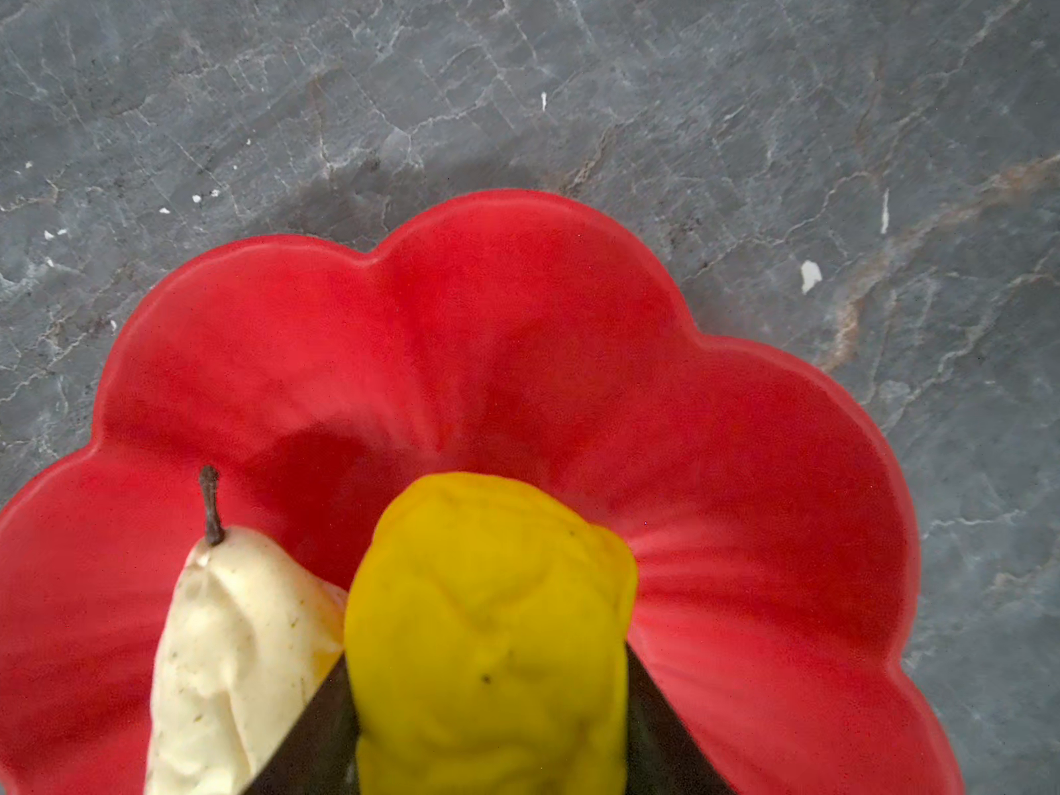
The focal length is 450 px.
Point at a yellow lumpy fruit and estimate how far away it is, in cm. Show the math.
Pixel: (496, 641)
Opposite edges: (344, 634), (625, 634)
Apparent size = 625 − 344 = 281 px
Real size ≈ 5.1 cm
Depth = focal length × real size / apparent size = 450 × 5.1 / 281 = 8.2 cm
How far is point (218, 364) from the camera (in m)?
0.129
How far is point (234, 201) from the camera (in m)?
0.172
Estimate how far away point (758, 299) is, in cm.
16.1
